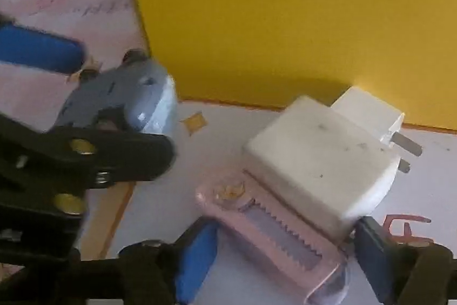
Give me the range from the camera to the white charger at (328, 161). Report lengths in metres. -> 0.153 m.
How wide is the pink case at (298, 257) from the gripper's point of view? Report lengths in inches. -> 0.8 in.
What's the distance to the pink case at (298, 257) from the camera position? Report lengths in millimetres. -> 143 mm.
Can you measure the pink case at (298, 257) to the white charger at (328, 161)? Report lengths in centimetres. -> 3.8 cm.
